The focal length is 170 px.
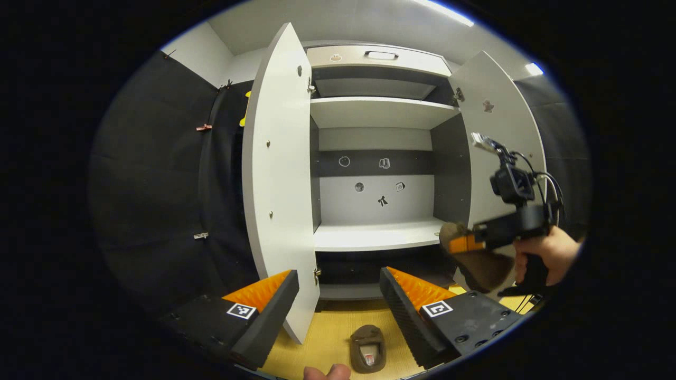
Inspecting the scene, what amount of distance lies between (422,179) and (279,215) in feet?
2.174

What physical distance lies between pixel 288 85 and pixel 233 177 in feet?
2.663

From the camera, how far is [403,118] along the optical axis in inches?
21.43

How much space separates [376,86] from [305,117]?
40.7 cm

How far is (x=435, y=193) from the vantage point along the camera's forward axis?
658 millimetres

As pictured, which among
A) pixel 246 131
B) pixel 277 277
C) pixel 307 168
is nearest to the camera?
pixel 277 277

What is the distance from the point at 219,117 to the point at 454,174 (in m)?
1.328

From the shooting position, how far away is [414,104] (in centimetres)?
41.4

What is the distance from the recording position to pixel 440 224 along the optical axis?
0.546 m

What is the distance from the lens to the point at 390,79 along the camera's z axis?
1.583 ft

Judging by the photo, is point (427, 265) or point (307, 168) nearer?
point (307, 168)

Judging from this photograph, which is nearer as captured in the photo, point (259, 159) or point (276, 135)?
point (259, 159)

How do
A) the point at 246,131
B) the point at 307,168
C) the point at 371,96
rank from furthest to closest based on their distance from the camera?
the point at 371,96, the point at 307,168, the point at 246,131

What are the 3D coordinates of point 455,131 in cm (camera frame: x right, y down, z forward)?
(41.7, -24.3, 45.2)

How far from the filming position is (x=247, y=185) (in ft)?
0.541

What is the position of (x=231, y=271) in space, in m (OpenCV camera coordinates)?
(-0.677, 0.579, 0.811)

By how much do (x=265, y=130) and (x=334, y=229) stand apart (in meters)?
0.474

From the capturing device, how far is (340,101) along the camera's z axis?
0.427 metres

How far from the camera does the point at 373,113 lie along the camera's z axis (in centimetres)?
52.0

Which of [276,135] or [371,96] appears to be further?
[371,96]

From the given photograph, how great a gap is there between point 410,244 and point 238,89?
1.419 metres

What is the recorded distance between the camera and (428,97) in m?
0.573

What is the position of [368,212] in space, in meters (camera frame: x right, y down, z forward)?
(0.137, 0.101, 0.712)
